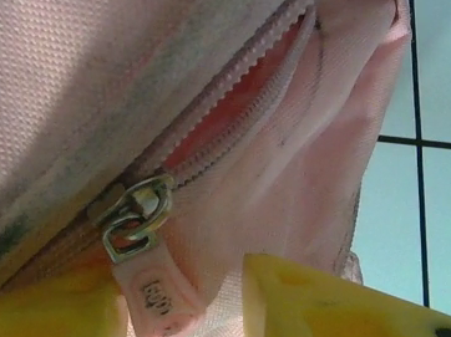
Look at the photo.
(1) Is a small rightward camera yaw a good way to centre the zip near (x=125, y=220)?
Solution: no
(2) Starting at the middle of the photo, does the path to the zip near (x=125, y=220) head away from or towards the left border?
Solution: towards
